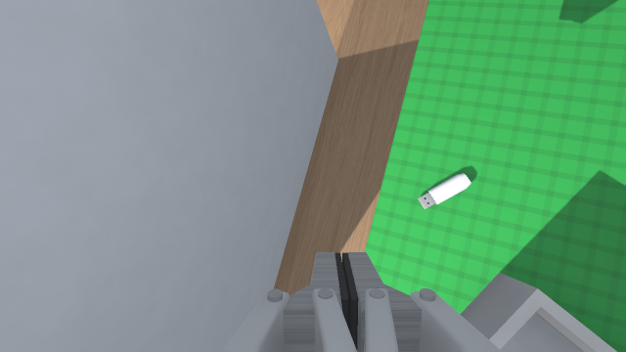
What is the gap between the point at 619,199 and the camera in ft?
0.816

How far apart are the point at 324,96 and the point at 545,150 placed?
2.963 feet

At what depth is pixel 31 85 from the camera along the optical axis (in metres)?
0.306

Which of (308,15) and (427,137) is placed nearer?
(427,137)

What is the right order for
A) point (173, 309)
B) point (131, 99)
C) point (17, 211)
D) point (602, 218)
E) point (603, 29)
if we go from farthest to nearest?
1. point (173, 309)
2. point (131, 99)
3. point (17, 211)
4. point (603, 29)
5. point (602, 218)

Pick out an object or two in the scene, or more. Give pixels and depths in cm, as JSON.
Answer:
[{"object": "USB stick", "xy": [445, 191], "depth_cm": 27.9}]

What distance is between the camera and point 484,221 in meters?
0.274

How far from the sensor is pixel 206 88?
53.9 centimetres

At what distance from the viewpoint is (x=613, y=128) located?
259 millimetres

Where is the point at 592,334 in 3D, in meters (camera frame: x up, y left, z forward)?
(-0.094, -0.166, 0.177)

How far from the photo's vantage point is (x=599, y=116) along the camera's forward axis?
10.37 inches

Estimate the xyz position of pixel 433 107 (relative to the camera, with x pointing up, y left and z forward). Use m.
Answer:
(0.071, -0.124, 0.305)

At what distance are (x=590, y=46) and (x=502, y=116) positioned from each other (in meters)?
0.098

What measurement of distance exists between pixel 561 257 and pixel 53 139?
1.707ft

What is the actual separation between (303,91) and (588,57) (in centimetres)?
73.3

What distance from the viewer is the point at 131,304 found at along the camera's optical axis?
0.491 meters

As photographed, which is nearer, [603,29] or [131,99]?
[603,29]

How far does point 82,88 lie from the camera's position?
350 mm
